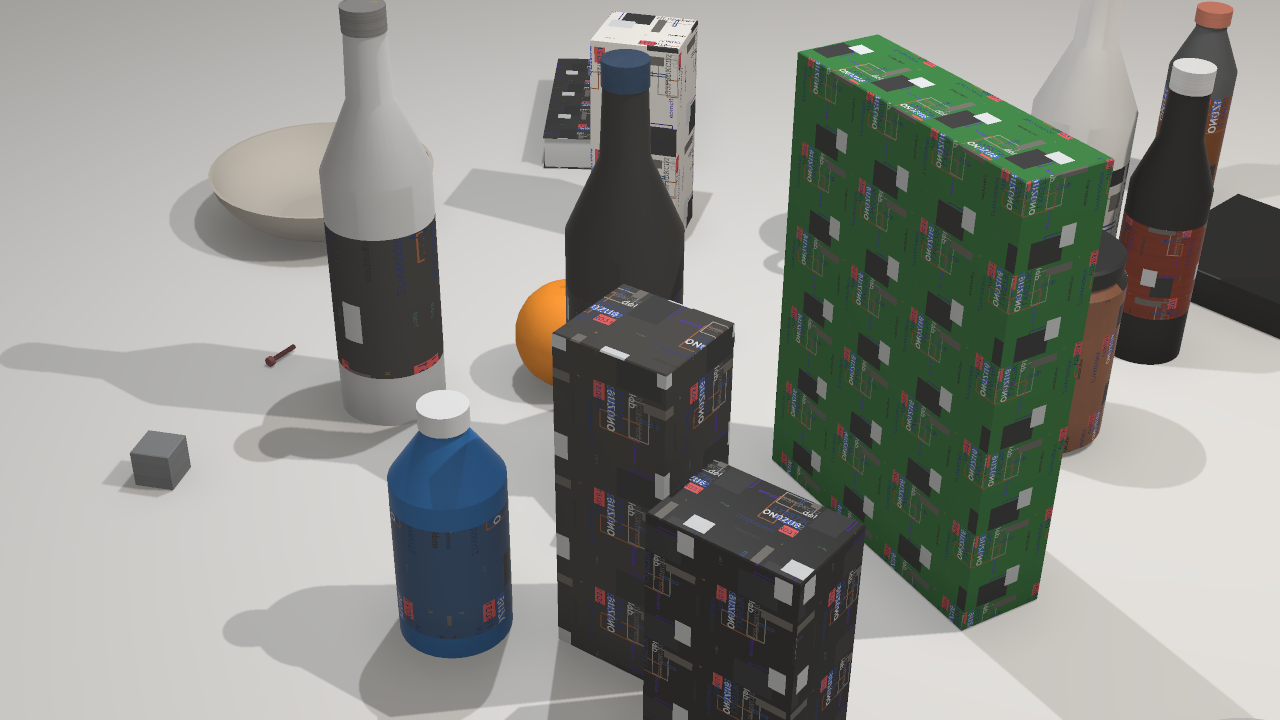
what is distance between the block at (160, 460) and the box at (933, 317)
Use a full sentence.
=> Taking depth into account, the block at (160, 460) and the box at (933, 317) are 20.6 in apart.
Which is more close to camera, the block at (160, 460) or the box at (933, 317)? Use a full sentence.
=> Between the block at (160, 460) and the box at (933, 317), the one closer to the camera is the box.
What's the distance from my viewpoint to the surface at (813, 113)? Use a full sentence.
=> From the viewpoint of this photo, the surface at (813, 113) is 39.5 in away.
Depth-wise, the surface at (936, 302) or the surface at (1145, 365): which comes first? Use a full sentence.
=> Between the surface at (936, 302) and the surface at (1145, 365), the lens is nearest to the surface at (936, 302).
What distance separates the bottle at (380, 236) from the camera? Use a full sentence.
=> From the lens, the bottle at (380, 236) is about 43.7 in away.
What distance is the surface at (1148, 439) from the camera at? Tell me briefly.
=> The depth of the surface at (1148, 439) is 46.7 in.
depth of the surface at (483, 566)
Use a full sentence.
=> The estimated depth of the surface at (483, 566) from the camera is 37.7 in.
